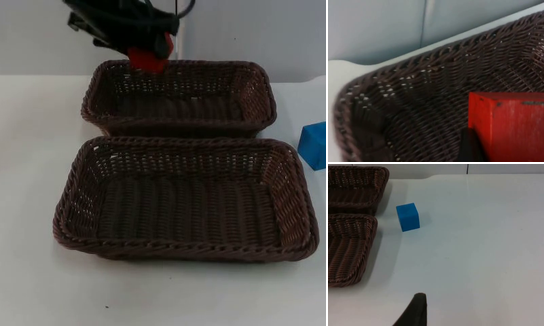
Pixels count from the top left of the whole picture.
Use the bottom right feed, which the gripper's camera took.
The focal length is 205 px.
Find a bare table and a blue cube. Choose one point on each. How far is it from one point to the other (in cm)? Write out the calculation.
Bare table: at (479, 248), depth: about 50.3 cm
Blue cube: at (408, 217), depth: about 51.4 cm
Gap in the image plane: about 19.3 cm
Depth gap = 51.4 - 50.3 = 1.1 cm
Distance = sqrt(gap in the image plane^2 + depth gap^2) = sqrt(19.3^2 + 1.1^2) = 19.3 cm
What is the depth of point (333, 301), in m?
0.421
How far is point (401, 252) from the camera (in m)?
0.502
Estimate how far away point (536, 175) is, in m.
0.710
